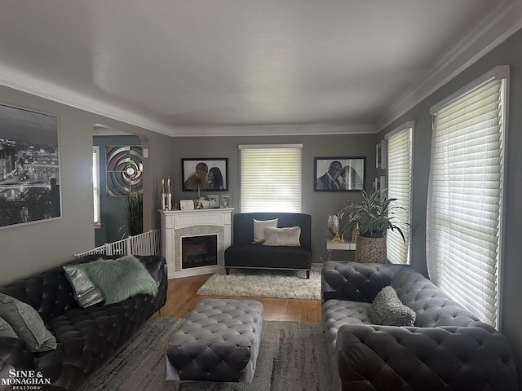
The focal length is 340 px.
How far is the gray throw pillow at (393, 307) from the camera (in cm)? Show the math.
Endpoints: (368, 313), (416, 314)
Physical size ≈ 35.2 cm
Size in the image = sqrt((416 - 368)^2 + (314 - 313)^2) = 48 px
Distance from the camera = focal length * physical size / size in the image = 340 * 35.2 / 48 = 249.3 cm
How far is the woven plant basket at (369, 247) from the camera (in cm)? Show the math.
Endpoints: (355, 249), (386, 249)
Physical size ≈ 33.2 cm
Size in the image = 386 - 355 = 31 px
Distance from the camera = focal length * physical size / size in the image = 340 * 33.2 / 31 = 364.1 cm
